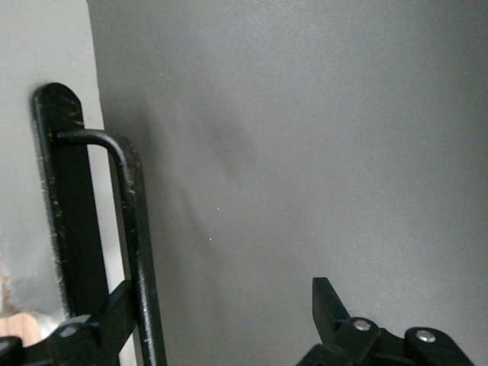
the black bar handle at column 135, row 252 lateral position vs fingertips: left by 0.039 metres
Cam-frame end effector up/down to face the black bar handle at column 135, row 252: up
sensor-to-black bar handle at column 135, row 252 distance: 0.132 metres
